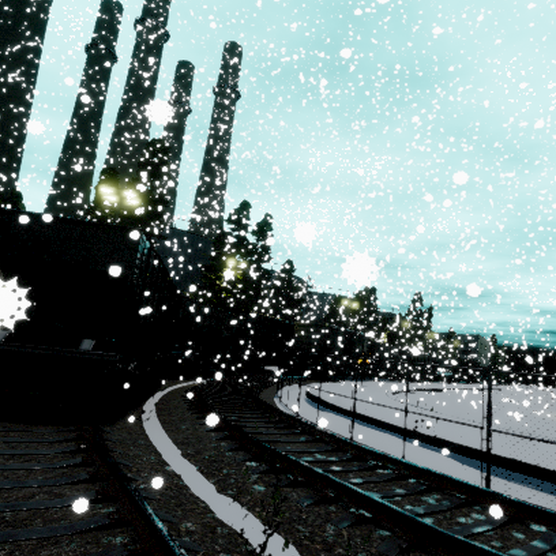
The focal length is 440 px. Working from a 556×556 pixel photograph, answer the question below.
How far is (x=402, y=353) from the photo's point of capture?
185 ft

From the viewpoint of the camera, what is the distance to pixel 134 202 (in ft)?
85.5

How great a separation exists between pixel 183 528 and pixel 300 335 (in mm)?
34979

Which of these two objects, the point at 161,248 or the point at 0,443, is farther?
the point at 161,248

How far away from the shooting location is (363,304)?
239 feet

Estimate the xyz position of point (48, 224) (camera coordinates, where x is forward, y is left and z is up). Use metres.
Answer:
(10.05, 5.14, 1.22)

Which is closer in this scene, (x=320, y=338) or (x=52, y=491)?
(x=52, y=491)

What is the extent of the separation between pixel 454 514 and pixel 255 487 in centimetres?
277

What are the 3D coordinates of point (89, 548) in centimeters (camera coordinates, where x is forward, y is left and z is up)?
(402, 166, -240)

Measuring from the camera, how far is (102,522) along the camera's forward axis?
14.5 feet

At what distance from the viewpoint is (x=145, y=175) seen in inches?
385

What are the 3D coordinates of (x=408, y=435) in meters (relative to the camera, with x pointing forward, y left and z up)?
(13.24, -4.00, -4.80)

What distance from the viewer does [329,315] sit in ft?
225

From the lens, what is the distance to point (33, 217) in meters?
10.0

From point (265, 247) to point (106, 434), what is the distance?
40386 millimetres

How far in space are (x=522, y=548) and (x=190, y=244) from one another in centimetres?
4325

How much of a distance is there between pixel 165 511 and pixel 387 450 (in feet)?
22.6

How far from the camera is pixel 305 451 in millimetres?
8830

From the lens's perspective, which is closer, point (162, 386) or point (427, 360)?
point (162, 386)

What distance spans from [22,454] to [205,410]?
592 centimetres

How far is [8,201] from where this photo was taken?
1546 inches

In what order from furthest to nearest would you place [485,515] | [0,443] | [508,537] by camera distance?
[0,443] > [485,515] > [508,537]

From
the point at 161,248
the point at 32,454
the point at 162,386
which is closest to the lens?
the point at 32,454
